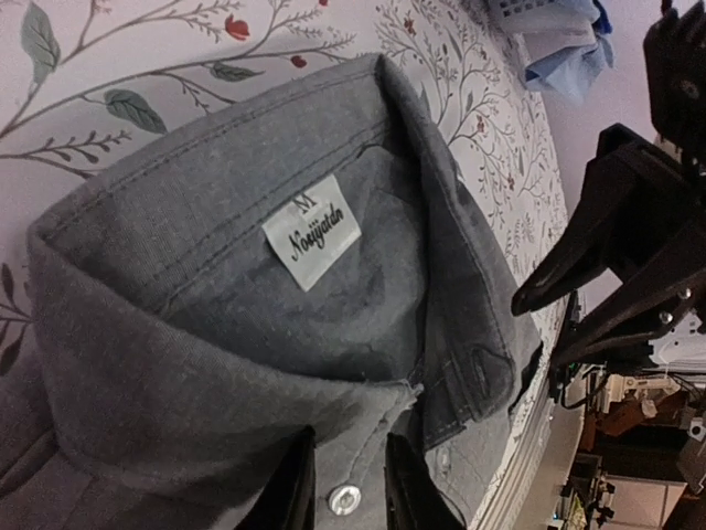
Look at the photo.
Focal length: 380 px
<question>From this vantage point, how far off is point (107, 462)?
A: 3.9 inches
B: 2.5 inches</question>
<answer>B</answer>
<question>Estimate how far from the lens the shirt near (220, 364) is.
A: 6.6 inches
B: 2.8 inches
C: 4.3 inches</question>
<answer>B</answer>
<question>What margin of depth does point (324, 268) have over point (44, 377)?
A: 2.0 inches
B: 1.2 inches</question>
<answer>A</answer>
<question>I want to know how far point (646, 442) is from the camera.
A: 127.7 inches
B: 215.5 inches</question>
<answer>A</answer>
<question>Is the separation between point (519, 139) and the camera under 6.4 inches?
A: No
B: Yes</question>
<answer>A</answer>
<question>distance camera point (602, 404)
A: 216.5 inches
B: 20.4 inches
C: 98.6 inches
D: 44.9 inches</question>
<answer>D</answer>
<question>In this picture, how far from the camera is point (542, 45)?
A: 15.9 inches
B: 65.0 inches
C: 32.1 inches</question>
<answer>A</answer>
<question>Estimate the real-world distance between point (107, 462) and point (44, 377).
A: 0.5 inches
B: 3.0 inches
C: 1.7 inches
D: 0.9 inches</question>
<answer>D</answer>
